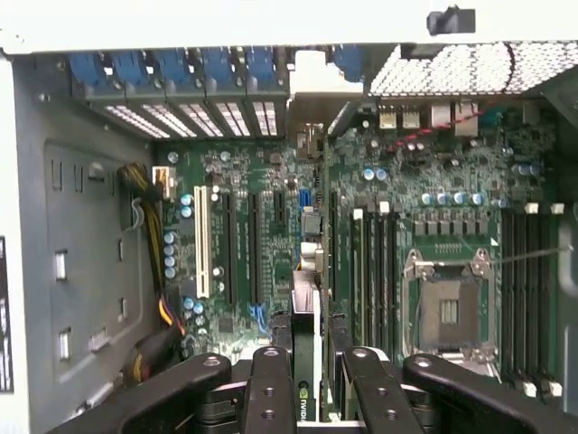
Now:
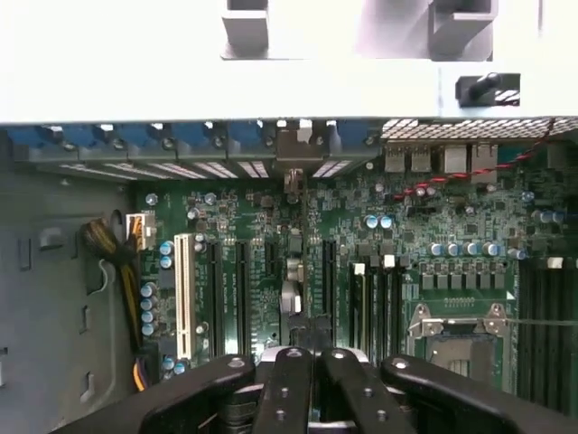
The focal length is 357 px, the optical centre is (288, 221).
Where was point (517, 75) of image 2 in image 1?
[473, 10]
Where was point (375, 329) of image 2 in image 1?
[373, 272]
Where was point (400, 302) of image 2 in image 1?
[395, 247]
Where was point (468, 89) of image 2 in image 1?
[435, 21]
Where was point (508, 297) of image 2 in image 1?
[492, 243]
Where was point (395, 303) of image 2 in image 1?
[390, 247]
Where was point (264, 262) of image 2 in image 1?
[273, 213]
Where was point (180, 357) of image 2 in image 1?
[199, 296]
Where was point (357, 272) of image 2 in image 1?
[356, 217]
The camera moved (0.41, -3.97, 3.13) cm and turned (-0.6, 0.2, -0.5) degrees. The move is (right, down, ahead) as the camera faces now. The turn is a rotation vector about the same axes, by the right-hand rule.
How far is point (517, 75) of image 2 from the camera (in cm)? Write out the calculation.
In image 1: (473, 10)
Lens distortion: small
With the camera's turn undone = (473, 10) rotated by (0.6, -0.2, 0.5) degrees = (474, 7)
Shift in y = 7 - 75 = -68 px
Pixels from centre = 7 - 221 = -214 px
Depth = (focal length * move down - pixels from centre * move ahead) / shift = (357 * (-3.97) - (-214) * 3.13) / (-68) = (-1417.29 - (-669.82)) / (-68) = -747.47 / (-68) = 11.0 cm
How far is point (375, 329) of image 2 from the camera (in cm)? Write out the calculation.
In image 1: (373, 272)
Lens distortion: small
With the camera's turn undone = (373, 272) rotated by (0.6, -0.2, 0.5) degrees = (371, 269)
Shift in y = 269 - 329 = -60 px
Pixels from centre = 269 - 221 = 48 px
Depth = (focal length * move down - pixels from centre * move ahead) / shift = (357 * (-3.97) - 48 * 3.13) / (-60) = (-1417.29 - 150.24) / (-60) = -1567.53 / (-60) = 26.1 cm
